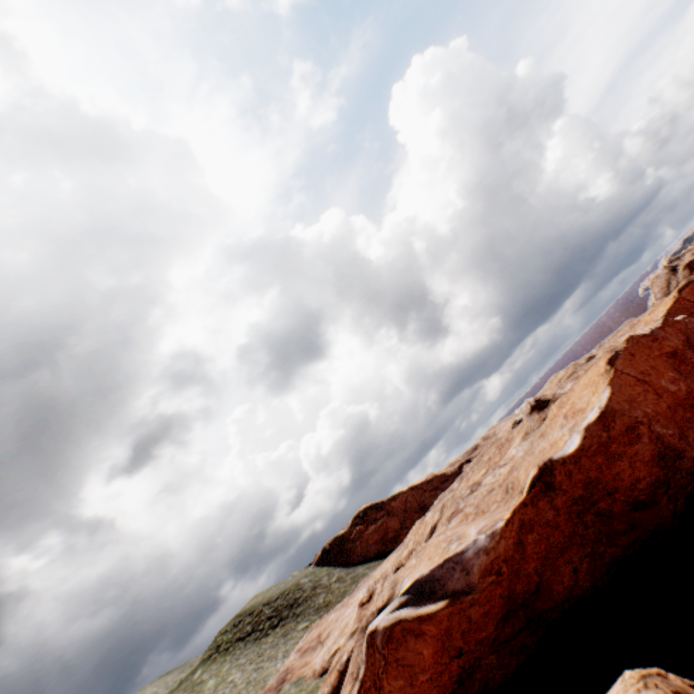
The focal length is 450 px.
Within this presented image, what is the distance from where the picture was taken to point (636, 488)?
22871mm

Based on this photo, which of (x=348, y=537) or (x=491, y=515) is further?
(x=348, y=537)

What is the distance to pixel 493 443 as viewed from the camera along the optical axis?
54006 mm

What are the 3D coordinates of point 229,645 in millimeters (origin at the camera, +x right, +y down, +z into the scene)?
(-13091, 34367, 57271)

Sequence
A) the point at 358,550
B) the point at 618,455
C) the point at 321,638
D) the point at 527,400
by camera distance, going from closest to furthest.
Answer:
the point at 618,455, the point at 321,638, the point at 527,400, the point at 358,550

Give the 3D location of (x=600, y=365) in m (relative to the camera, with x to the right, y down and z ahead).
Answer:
(16.26, 1.16, 27.66)

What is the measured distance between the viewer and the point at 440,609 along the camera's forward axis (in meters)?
20.6

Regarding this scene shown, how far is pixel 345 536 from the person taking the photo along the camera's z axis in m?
67.7

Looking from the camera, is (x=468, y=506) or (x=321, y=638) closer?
(x=468, y=506)

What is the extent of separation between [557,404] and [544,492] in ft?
33.7

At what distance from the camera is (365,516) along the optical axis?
224 feet

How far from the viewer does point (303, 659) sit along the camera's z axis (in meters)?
39.6

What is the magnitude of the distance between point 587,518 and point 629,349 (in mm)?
11272

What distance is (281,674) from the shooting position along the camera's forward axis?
125 feet

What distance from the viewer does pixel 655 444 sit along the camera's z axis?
23.2 meters

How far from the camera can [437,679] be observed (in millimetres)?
20078

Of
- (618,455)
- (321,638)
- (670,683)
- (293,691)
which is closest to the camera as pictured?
(670,683)

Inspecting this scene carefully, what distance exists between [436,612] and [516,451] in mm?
18060

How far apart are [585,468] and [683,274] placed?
56225mm

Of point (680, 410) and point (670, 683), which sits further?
point (680, 410)

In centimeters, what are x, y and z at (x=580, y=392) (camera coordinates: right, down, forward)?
(1529, 292, 2846)

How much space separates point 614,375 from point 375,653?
18.9 m

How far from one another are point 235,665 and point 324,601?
1035cm
